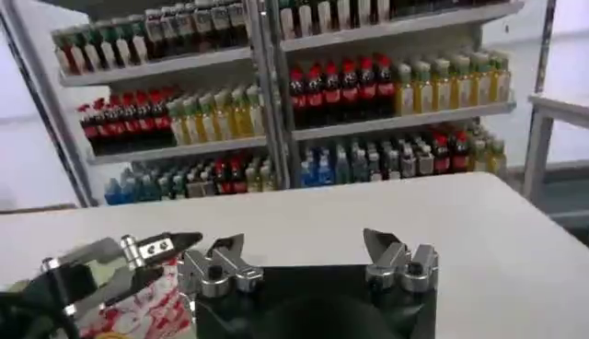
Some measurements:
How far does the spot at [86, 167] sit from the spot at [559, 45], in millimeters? 3117
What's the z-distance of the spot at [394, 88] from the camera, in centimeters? 123.0
